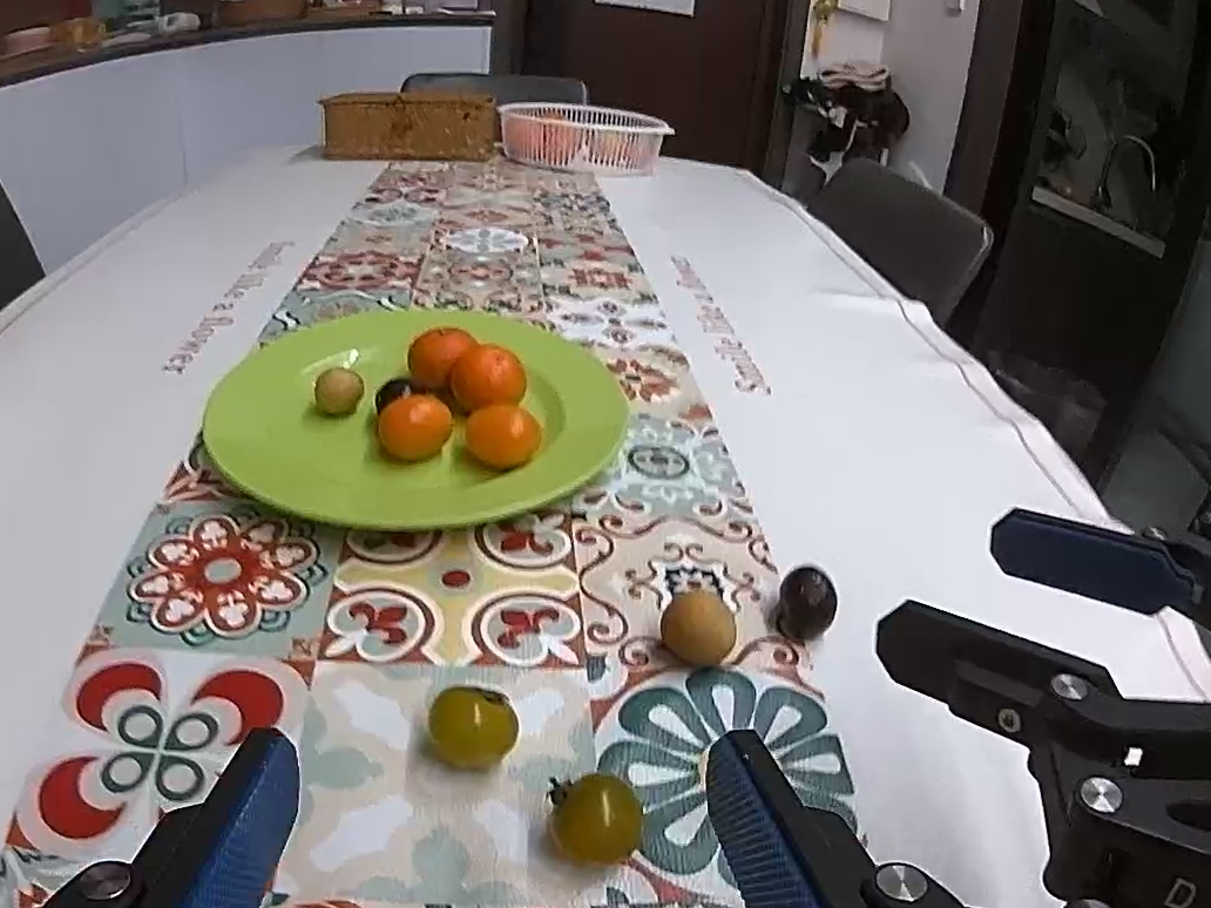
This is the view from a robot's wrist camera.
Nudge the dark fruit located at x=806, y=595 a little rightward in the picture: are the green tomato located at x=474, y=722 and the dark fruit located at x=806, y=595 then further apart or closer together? further apart
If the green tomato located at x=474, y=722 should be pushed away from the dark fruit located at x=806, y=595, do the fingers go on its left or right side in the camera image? right
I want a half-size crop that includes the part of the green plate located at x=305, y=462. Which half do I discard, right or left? right
